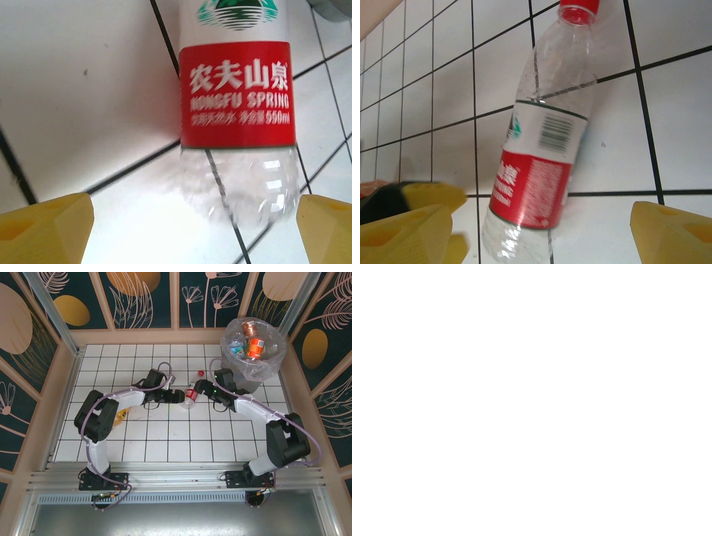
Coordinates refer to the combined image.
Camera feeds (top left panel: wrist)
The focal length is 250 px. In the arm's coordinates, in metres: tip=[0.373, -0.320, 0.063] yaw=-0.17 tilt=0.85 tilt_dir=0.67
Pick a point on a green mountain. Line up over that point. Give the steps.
Green mountain: pixel (237, 1)
Going straight down, the gripper lands at: (136, 188)
Error right in the picture ≈ 0.020 m
Error up in the picture ≈ 0.089 m
Picture right, in the arm's axes = (cos(yaw), sin(yaw)) = (cos(-0.17), sin(-0.17)) = (0.986, -0.169)
Picture up, in the arm's axes = (-sin(yaw), cos(yaw)) = (0.169, 0.986)
Move = error right × picture right + error up × picture up = 0.020 × (0.986, -0.169) + 0.089 × (0.169, 0.986) = (0.035, 0.084) m
Goal = tip + move = (0.373, -0.320) + (0.035, 0.084) = (0.408, -0.236) m
Distance to move = √(0.035² + 0.084²) = 0.091 m
Already lined up (within 0.02 m)? 0.091 ≥ 0.02, so no
